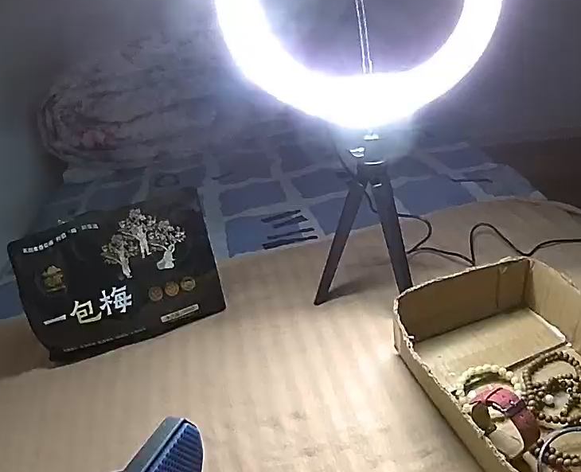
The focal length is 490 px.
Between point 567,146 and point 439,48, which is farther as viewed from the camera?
point 567,146

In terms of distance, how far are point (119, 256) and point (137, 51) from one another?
740 mm

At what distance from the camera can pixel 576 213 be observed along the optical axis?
26.92 inches

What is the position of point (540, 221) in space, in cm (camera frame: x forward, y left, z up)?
(65.4, -36.4, 2.7)

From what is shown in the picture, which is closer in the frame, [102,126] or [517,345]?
[517,345]

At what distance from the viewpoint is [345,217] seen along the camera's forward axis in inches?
20.77

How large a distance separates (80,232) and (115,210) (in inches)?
1.88

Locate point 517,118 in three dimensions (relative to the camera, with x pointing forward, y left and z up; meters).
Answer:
(1.811, -0.902, 0.503)

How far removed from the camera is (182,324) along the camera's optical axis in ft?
1.866

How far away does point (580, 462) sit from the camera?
11.62 inches

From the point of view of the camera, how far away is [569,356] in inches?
15.70

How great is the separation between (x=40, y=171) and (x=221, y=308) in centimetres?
82.2

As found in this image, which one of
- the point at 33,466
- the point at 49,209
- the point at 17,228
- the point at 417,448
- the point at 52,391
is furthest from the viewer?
the point at 49,209

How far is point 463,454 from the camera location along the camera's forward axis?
34.5cm

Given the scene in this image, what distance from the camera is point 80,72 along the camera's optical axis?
1.067m

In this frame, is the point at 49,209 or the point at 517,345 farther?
the point at 49,209

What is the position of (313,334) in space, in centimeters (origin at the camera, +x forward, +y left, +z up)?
(51.7, -2.3, -10.5)

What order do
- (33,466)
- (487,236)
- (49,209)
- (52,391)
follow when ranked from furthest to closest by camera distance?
(49,209) → (487,236) → (52,391) → (33,466)

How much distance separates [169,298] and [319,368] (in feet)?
0.642

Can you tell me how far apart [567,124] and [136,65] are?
169.5 centimetres

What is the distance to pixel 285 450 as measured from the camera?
38.8 cm

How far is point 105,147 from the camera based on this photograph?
1146 millimetres

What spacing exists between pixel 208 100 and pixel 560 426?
3.432ft
